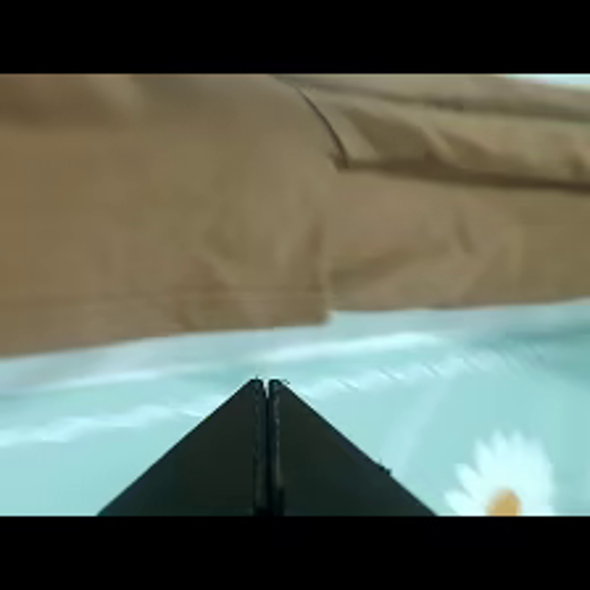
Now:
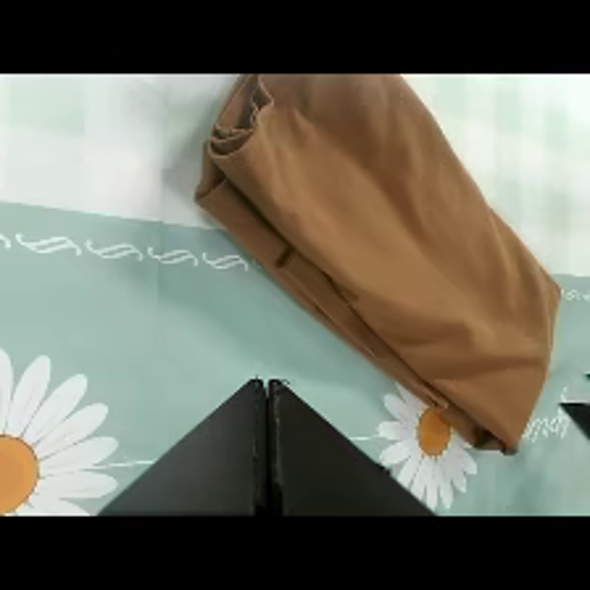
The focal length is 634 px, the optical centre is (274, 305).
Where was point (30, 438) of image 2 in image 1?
out of view
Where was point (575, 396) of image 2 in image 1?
out of view
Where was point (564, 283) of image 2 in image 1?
out of view
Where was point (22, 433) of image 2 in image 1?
out of view
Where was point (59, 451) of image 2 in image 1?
out of view
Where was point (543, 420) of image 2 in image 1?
out of view
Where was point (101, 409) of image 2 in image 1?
out of view
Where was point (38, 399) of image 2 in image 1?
out of view
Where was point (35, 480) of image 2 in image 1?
out of view
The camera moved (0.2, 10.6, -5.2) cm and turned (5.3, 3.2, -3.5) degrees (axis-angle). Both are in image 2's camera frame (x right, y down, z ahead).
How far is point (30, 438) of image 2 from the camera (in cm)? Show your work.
In image 1: out of view, so can't triangulate
Estimated depth ≈ 31.0 cm
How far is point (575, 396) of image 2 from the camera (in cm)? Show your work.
In image 1: out of view, so can't triangulate
Estimated depth ≈ 59.7 cm
